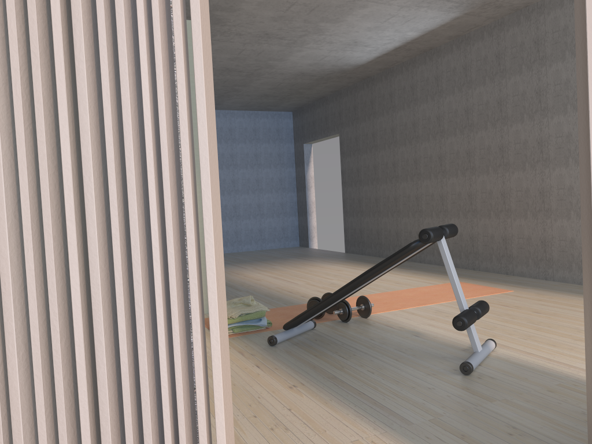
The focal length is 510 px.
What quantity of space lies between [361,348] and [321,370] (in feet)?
1.49

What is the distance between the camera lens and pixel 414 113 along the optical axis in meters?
6.92

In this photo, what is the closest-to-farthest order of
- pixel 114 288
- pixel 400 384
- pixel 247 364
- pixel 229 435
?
pixel 114 288 → pixel 229 435 → pixel 400 384 → pixel 247 364

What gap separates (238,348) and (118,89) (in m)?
2.70

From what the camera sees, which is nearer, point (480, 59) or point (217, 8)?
point (217, 8)

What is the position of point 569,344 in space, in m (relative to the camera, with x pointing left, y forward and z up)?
(-1.62, 3.03, -0.72)

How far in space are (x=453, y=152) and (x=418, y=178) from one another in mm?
744

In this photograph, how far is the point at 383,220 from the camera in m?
7.76

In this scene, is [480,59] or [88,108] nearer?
[88,108]

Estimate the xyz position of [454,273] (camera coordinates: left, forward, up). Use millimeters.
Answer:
(-875, 2838, -286)

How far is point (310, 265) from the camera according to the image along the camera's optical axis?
7.36 meters

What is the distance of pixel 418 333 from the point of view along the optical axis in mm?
3434

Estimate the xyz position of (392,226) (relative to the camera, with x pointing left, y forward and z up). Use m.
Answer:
(-1.42, 7.54, -0.07)

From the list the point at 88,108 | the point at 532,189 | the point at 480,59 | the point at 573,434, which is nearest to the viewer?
the point at 88,108

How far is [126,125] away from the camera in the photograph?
31.0 inches

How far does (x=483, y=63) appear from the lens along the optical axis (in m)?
5.75

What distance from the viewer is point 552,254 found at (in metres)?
5.09

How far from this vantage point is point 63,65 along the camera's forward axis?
0.75 m

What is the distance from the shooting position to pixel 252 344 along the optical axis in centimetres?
338

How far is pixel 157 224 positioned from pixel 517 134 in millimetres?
5320

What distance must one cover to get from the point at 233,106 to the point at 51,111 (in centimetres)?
910

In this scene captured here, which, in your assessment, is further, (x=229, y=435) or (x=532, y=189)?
(x=532, y=189)

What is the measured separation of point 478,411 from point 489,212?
401cm
